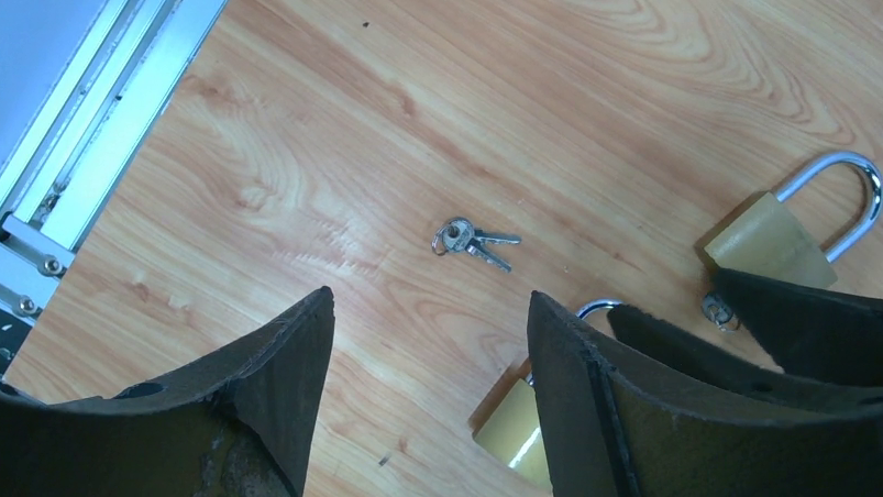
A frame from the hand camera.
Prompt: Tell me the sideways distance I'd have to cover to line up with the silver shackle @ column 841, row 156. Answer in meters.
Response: right by 0.238

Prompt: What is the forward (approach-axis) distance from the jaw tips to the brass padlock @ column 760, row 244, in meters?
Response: 0.087

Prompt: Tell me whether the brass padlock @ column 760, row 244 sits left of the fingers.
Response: Nope

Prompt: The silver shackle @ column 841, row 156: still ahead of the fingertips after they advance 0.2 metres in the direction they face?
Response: Nope

